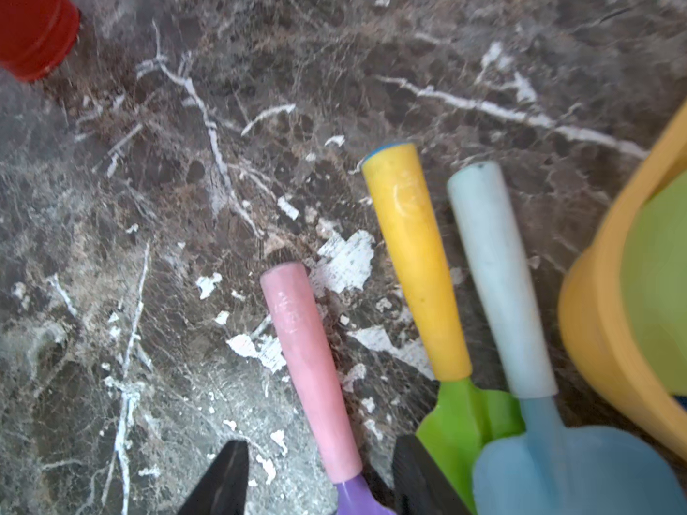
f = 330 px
Measuring in pixels up from the bottom edge of the photo, is the pink handle at a greater height than the shovel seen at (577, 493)? yes
Would rotating the camera to the right push the shovel further from the centre of view? no
If the camera had to face away from the shovel, which way would it rotate, left or right? left
